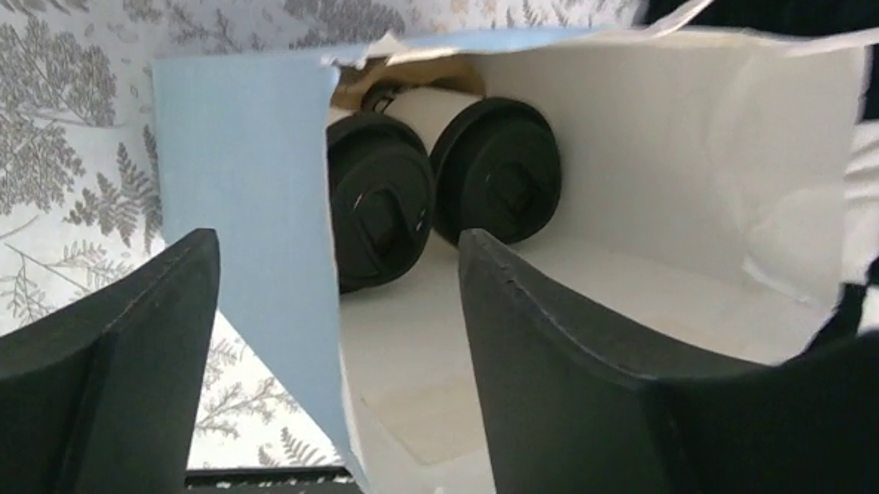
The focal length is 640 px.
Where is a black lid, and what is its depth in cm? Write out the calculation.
Location: (381, 175)
Edges: (377, 113), (387, 282)
Apparent size = √((387 − 377)² + (282 − 113)²) = 169 px
Real size ≈ 8.2 cm
Depth = focal length × real size / apparent size = 640 × 8.2 / 169 = 31.1 cm
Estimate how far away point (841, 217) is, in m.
0.243
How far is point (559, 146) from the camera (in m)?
0.369
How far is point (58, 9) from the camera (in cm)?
35.3
